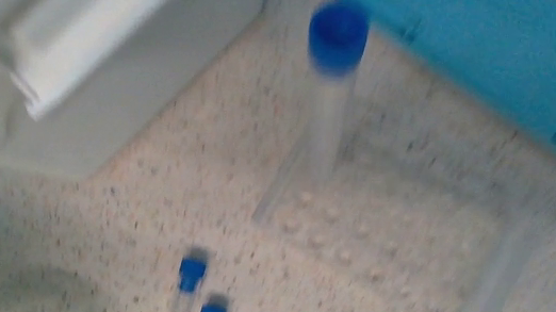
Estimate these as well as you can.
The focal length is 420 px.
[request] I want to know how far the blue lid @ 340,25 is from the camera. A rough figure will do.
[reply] 11 cm
